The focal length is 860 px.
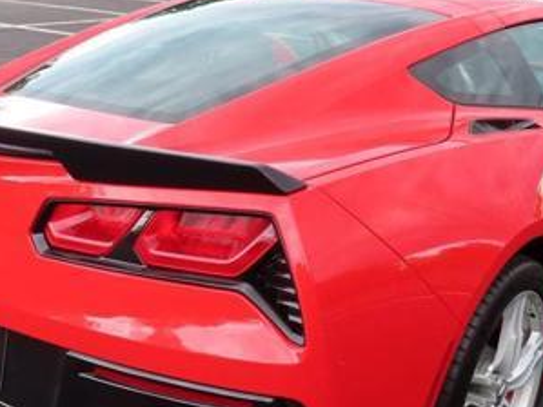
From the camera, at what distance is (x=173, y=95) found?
95.8 inches

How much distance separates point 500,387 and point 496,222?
0.53 meters

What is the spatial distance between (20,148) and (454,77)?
1.30 meters

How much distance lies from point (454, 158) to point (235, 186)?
2.41 feet

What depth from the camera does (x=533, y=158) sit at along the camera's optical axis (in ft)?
8.17

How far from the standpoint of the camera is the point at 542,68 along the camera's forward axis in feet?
9.89

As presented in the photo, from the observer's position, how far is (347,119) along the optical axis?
2227mm

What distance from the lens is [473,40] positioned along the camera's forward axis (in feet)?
9.04

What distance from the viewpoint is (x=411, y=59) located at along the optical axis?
99.1 inches

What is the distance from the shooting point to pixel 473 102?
2.55m

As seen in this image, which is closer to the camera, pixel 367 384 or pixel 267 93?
pixel 367 384

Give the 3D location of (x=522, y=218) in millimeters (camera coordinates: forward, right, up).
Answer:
(2303, 673, -42)

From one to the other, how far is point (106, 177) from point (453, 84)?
1.19 meters

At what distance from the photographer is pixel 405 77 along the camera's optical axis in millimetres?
2454

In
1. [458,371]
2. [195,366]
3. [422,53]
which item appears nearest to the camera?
[195,366]

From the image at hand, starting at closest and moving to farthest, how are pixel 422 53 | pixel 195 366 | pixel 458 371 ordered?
pixel 195 366
pixel 458 371
pixel 422 53

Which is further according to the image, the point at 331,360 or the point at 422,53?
the point at 422,53

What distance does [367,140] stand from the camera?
83.6 inches

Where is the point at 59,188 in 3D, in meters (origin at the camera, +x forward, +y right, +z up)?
(1.88, -0.45, 0.03)

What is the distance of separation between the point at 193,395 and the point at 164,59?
1284 millimetres

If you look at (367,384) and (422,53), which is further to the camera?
(422,53)

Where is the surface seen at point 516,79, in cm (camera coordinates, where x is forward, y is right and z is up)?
(282, 80, 40)

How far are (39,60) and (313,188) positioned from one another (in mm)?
1540
